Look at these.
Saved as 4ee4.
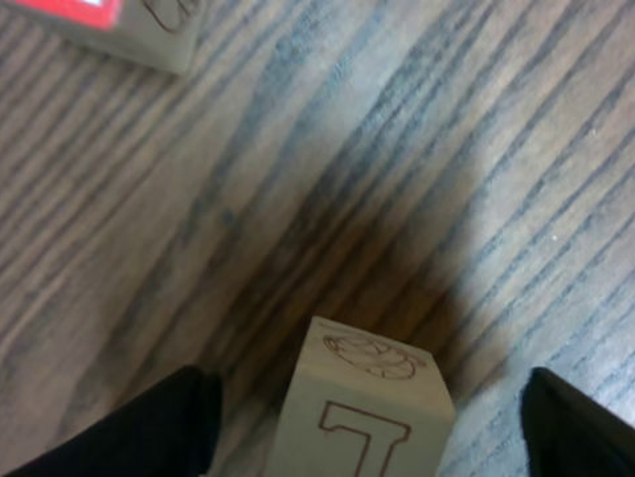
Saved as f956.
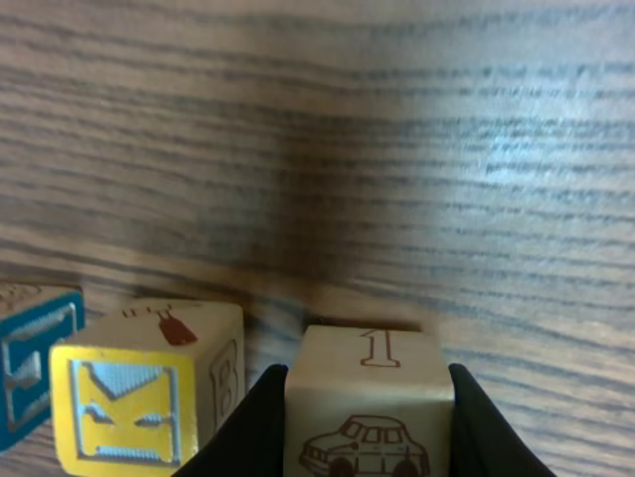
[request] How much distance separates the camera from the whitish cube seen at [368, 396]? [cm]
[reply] 7.5 centimeters
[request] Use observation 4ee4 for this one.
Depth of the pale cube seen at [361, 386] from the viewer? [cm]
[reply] 7.7 centimeters
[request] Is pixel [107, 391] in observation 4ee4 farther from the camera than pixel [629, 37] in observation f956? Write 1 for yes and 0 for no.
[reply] 1
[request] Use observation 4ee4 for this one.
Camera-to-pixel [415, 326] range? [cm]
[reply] 10.3 centimeters
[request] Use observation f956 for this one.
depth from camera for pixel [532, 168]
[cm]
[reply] 9.7 centimeters
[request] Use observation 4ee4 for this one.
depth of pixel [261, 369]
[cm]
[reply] 10.9 centimeters
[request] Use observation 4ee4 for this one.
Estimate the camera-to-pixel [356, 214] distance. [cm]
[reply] 10.1 centimeters
